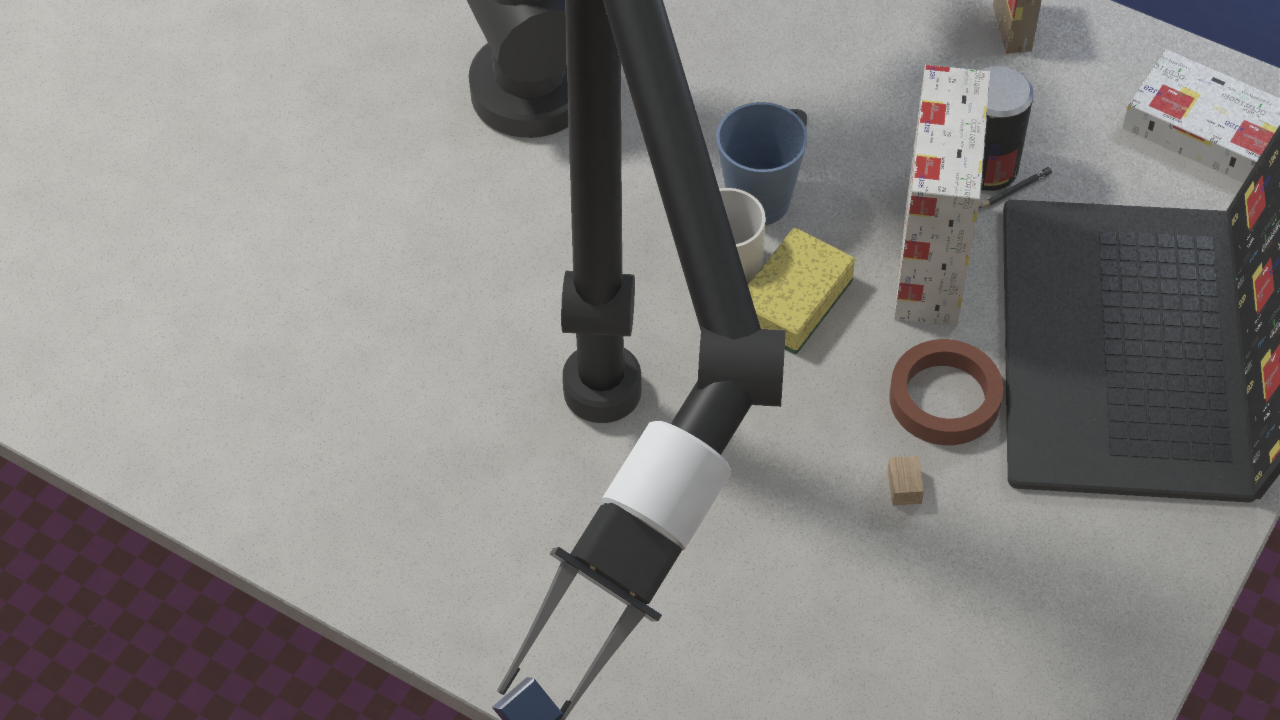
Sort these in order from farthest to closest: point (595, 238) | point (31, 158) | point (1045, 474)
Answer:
point (31, 158)
point (1045, 474)
point (595, 238)

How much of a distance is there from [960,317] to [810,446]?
212mm

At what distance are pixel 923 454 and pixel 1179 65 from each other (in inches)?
21.11

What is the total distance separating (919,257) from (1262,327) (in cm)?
32.6

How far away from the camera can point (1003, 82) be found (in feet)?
7.21

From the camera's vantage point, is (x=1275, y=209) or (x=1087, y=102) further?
(x=1087, y=102)

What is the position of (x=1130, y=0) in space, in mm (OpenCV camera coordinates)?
(564, -414, 2587)

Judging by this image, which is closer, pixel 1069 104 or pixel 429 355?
pixel 429 355

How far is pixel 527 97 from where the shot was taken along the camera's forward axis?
2308mm

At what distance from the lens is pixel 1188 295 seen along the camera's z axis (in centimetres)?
218.4

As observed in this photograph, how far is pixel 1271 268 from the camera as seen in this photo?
209.5 centimetres

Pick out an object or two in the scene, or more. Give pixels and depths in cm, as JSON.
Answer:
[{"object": "cube", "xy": [527, 703], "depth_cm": 157.2}, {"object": "block", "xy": [905, 480], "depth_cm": 205.7}]

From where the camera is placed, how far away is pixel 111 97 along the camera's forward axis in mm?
2363

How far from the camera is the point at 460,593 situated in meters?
2.02

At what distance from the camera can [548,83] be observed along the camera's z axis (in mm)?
2299

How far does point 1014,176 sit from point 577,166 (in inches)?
22.79

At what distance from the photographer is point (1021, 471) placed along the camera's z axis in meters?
2.07

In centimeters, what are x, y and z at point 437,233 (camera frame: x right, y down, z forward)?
(-20.3, -12.7, 225.4)
